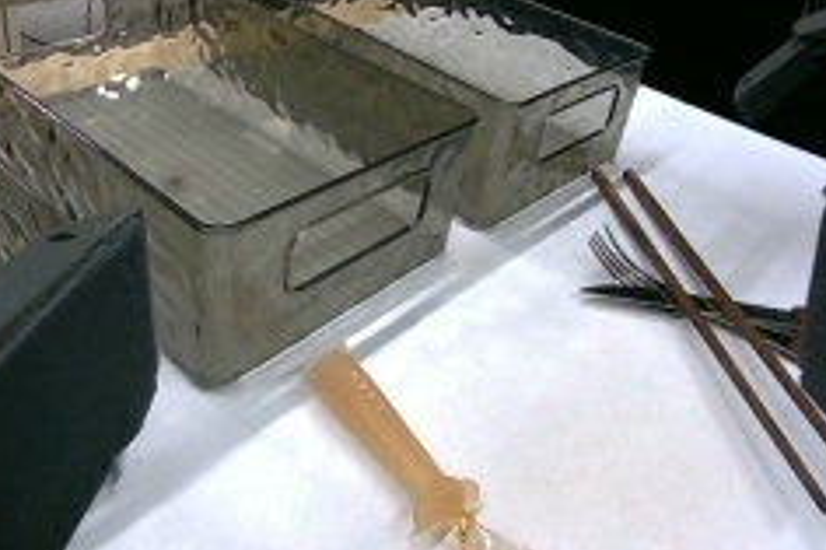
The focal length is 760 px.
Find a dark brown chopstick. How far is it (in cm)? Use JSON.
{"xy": [673, 292], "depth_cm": 37.1}
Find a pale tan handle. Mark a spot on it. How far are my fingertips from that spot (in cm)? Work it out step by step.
Where the fingertips would meet: pixel (488, 230), depth ≈ 11.2 cm
Pale tan handle: pixel (442, 492), depth ≈ 25.5 cm
Forward = object depth − fingertip depth = 25.5 − 11.2 = 14.3 cm
Right of the fingertips ≈ -0.2 cm
Down from the fingertips ≈ 9.7 cm
Distance = √(forward² + right² + down²) = √(14.3² + (-0.2)² + 9.7²) = 17.3 cm
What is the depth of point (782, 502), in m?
0.281
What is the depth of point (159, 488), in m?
0.247
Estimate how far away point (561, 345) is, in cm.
33.9
